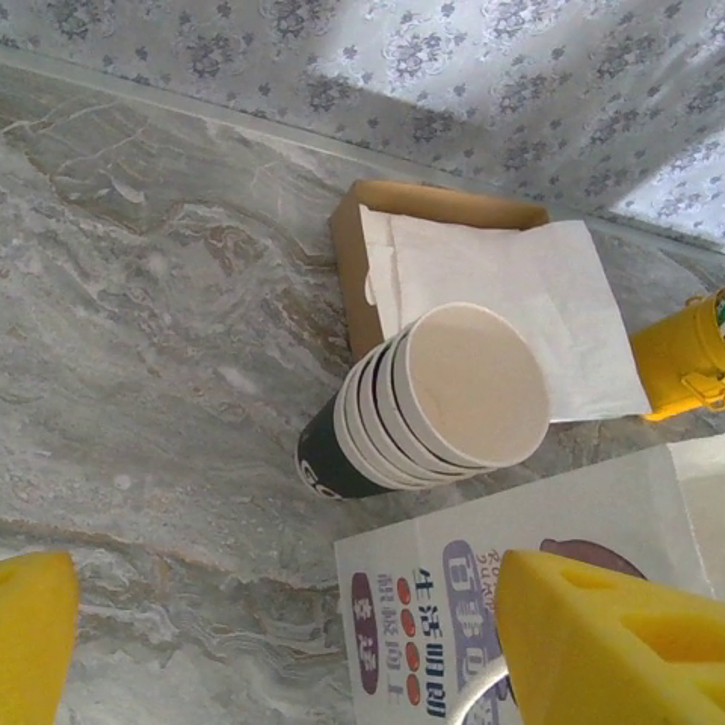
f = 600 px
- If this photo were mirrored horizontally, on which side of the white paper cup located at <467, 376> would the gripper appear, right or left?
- Right.
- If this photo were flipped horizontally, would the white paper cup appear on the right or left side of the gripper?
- Left.
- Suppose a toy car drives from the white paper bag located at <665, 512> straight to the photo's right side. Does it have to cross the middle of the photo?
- No.
